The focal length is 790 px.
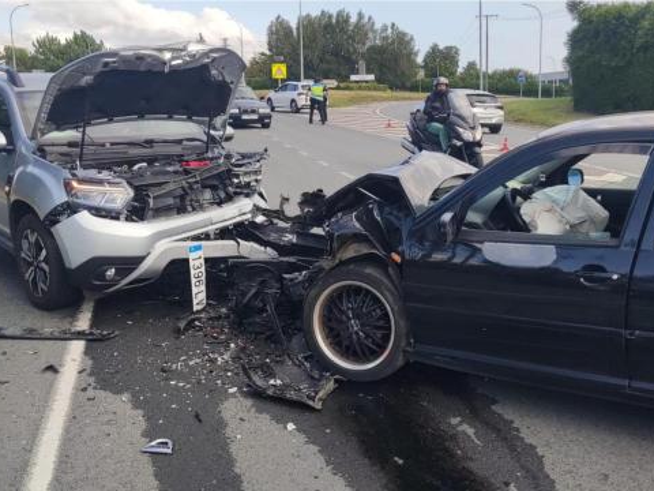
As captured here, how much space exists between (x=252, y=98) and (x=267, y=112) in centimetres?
113

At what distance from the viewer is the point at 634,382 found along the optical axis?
11.8 feet

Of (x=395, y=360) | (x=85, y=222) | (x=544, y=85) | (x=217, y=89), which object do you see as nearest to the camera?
(x=395, y=360)

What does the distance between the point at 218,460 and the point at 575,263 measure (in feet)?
6.25

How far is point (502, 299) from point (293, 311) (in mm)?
1849

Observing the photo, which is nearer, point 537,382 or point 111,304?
point 537,382

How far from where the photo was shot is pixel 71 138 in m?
6.28

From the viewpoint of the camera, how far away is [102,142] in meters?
6.43

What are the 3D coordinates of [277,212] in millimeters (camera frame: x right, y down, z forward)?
(-418, -281, 6645)

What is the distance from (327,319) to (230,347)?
2.73ft

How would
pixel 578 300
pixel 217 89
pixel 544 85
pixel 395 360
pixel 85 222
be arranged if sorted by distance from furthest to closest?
pixel 544 85
pixel 217 89
pixel 85 222
pixel 395 360
pixel 578 300

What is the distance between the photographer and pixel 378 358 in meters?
4.40

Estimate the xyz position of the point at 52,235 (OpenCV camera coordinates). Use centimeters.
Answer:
(-195, -7, 567)

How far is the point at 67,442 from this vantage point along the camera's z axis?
3.91 metres

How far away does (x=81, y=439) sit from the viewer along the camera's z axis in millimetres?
3942

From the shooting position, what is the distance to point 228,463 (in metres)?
3.67

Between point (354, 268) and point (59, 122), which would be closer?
point (354, 268)

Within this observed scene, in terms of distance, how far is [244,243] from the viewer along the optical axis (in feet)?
19.6

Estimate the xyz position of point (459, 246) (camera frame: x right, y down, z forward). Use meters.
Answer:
(0.68, 0.00, 3.99)

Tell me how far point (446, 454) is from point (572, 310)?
906 millimetres

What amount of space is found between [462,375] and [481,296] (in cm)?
89

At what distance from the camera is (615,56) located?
31624 mm

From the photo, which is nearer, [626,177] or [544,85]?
[626,177]
